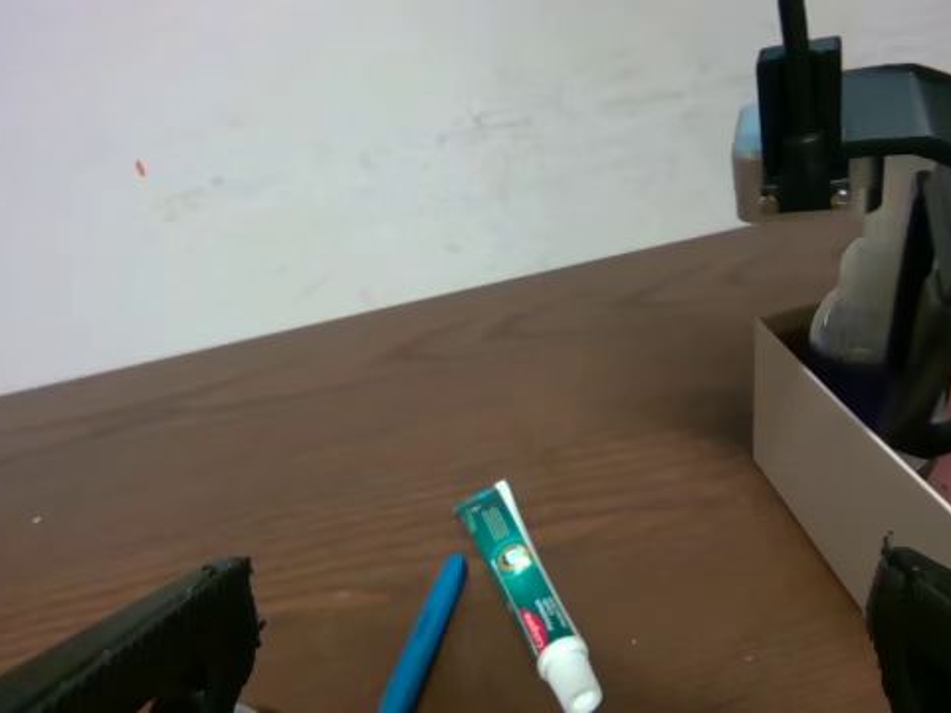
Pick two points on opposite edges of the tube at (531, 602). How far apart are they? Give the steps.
Actual size: about 2.0 cm
Edge pixels: (514, 612), (556, 590)
Size in the image = sqrt((556 - 514)^2 + (612 - 590)^2) = 47 px
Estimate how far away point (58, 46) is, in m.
0.468
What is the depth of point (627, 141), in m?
0.585
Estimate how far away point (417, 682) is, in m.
0.264
